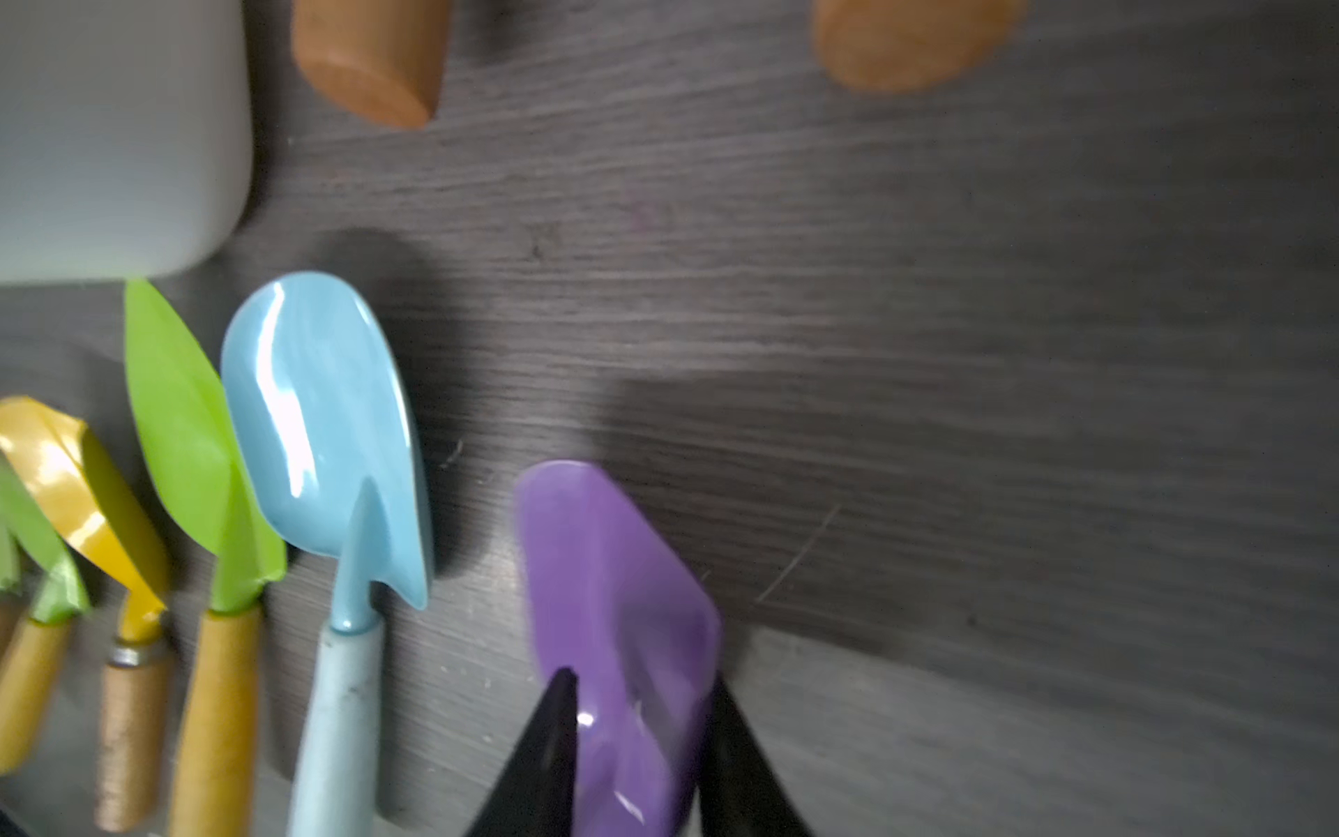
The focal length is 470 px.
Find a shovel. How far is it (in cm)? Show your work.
Position in the image: (323, 423)
Endpoints: (300, 272), (375, 787)
Apparent size = √((375 - 300)² + (787 - 272)²) = 520 px
Real size ≈ 15.3 cm
Distance from the camera = focal length · real size / apparent size = 470 · 15.3 / 520 = 13.8 cm
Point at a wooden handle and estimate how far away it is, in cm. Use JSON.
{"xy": [369, 47], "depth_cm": 7.7}
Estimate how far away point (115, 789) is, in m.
0.212
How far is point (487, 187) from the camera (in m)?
0.107
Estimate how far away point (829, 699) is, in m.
0.105
